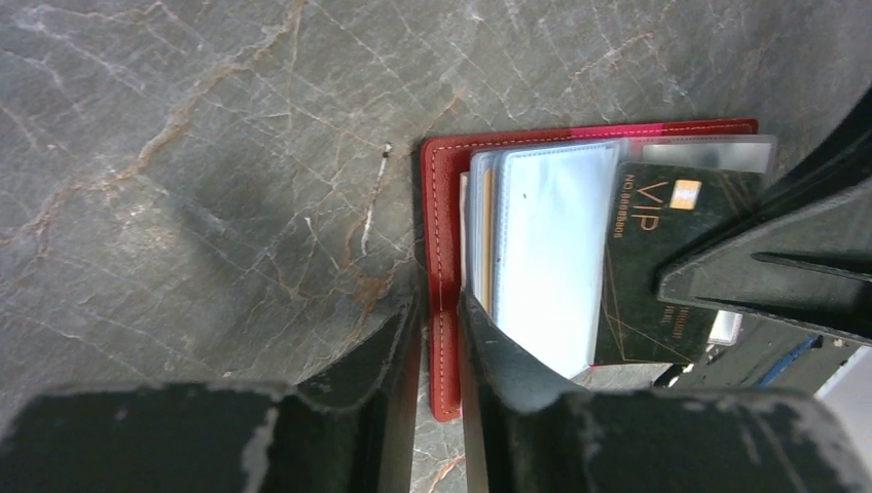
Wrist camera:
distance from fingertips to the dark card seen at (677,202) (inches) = 3.9
